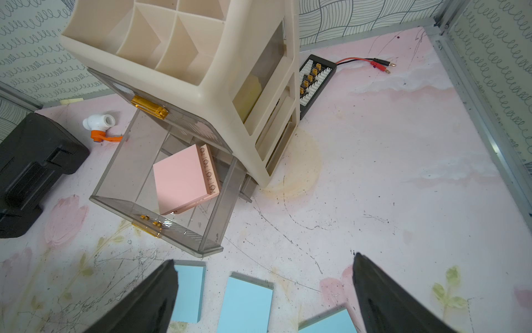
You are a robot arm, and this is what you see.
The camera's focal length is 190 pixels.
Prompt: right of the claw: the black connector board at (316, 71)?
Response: yes

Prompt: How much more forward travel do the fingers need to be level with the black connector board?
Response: The black connector board lies ahead of the gripper tips, along the gripper axis, by 38.7 cm.

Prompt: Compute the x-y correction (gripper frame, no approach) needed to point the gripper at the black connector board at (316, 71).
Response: The sideways and vertical offset from the gripper's axis to the black connector board at (316, 71) is 11.4 cm right and 7.3 cm up.

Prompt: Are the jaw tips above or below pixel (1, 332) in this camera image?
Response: In the camera image, the jaw tips are above pixel (1, 332).

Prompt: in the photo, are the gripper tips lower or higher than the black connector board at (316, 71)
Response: In the photo, the gripper tips appear lower than the black connector board at (316, 71).

